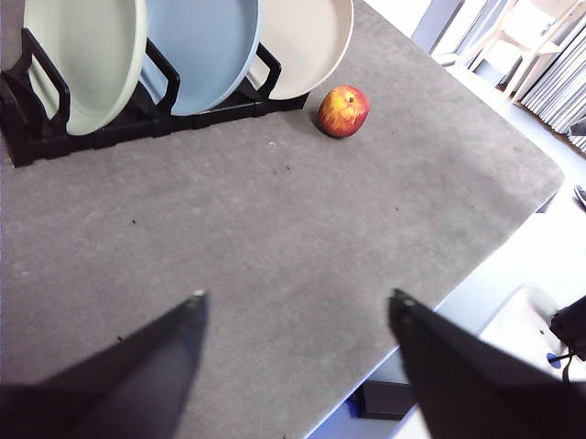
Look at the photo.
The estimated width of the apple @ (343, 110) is 6.8 cm.
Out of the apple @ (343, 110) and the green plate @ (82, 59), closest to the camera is the green plate.
